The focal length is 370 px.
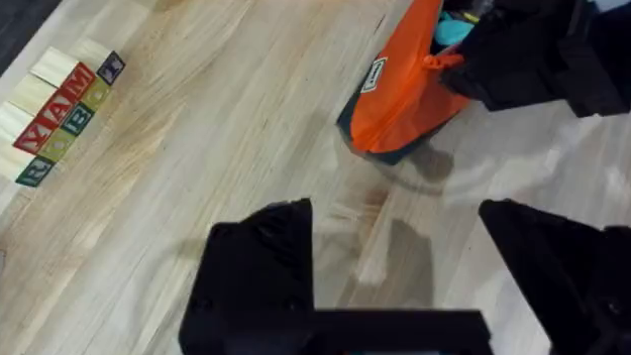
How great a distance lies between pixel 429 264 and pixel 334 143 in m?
0.154

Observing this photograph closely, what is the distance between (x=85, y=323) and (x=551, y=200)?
1.541 feet

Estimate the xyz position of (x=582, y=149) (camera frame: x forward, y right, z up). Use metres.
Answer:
(0.401, 0.290, 0.030)

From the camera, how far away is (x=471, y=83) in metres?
0.255

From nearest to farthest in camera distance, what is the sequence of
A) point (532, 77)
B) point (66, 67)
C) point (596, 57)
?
1. point (596, 57)
2. point (532, 77)
3. point (66, 67)

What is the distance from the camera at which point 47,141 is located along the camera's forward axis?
33.4 cm

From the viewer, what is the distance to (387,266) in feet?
1.173

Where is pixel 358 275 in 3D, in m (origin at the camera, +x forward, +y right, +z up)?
(0.354, 0.042, -0.095)

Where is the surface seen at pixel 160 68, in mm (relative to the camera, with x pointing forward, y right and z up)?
(389, -164, 116)

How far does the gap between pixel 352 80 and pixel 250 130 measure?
0.405 ft

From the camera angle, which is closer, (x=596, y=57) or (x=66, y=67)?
(x=596, y=57)

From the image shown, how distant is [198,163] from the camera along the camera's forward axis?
0.368m

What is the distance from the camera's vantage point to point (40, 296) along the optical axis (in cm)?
33.0

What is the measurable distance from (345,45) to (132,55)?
22.9cm

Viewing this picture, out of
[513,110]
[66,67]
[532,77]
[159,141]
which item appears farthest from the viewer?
[513,110]

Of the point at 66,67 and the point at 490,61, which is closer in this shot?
the point at 490,61

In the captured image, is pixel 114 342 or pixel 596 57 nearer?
pixel 596 57

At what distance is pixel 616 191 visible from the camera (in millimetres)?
393

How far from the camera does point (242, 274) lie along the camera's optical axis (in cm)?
11.4

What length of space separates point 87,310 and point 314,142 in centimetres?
26.3

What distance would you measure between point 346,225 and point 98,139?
0.860 ft

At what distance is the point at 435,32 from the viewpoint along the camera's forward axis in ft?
1.267

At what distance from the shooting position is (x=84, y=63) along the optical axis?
1.151 ft
